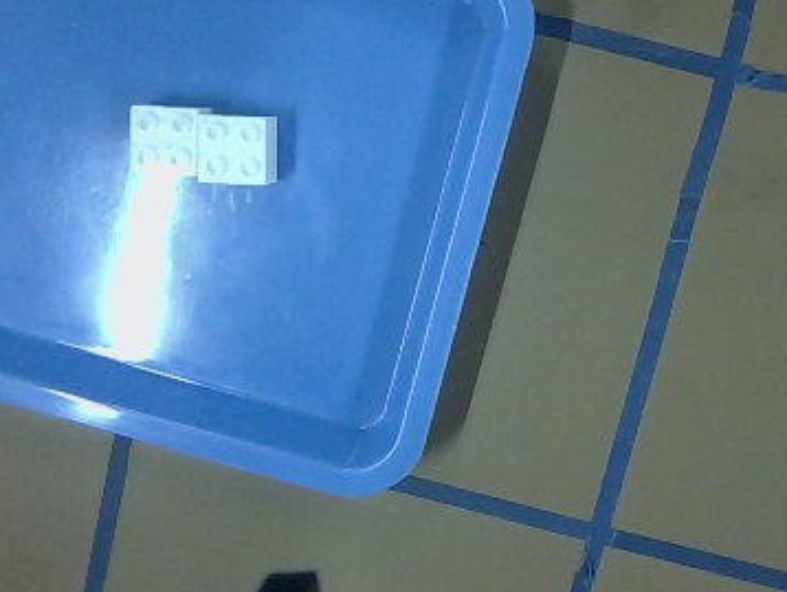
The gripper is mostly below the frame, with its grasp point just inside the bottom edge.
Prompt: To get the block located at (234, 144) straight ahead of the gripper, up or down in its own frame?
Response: Up.

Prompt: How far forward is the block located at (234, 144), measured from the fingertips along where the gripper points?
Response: 0.324 meters.

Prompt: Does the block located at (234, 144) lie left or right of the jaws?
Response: Left.

